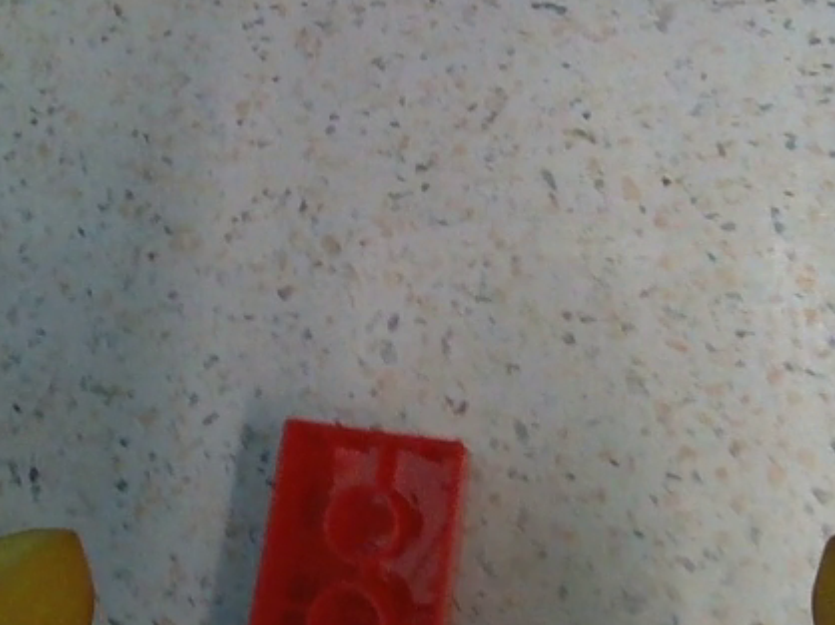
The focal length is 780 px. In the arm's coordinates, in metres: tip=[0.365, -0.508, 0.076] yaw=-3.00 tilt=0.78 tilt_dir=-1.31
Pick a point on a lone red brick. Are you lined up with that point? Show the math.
Lone red brick: pixel (346, 608)
Where the gripper would land, going straight down: (484, 557)
Error right in the picture ≈ -0.021 m
Error up in the picture ≈ -0.007 m
Picture right, in the arm's axes = (cos(yaw), sin(yaw)) = (cos(-3.00), sin(-3.00)) = (-0.990, -0.141)
Picture up, in the arm's axes = (-sin(yaw), cos(yaw)) = (0.141, -0.990)
Move = error right * picture right + error up * picture up = -0.021 * (-0.990, -0.141) + (-0.007) * (0.141, -0.990) = (0.020, 0.010) m
New position = tip + move = (0.365, -0.508) + (0.020, 0.010) = (0.385, -0.498) m
Distance to move = sqrt(0.020^2 + 0.010^2) = 0.022 m
Lined up (within 0.02 m)? 0.022 >= 0.02, so no
